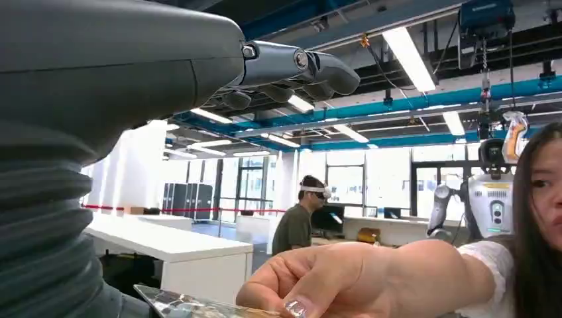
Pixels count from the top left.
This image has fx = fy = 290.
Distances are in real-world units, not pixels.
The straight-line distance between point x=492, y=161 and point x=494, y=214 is 1.0 feet.
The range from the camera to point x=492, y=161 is 5.4 feet.
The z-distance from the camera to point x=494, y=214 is 5.1 feet.
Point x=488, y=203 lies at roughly 5.1 feet from the camera.
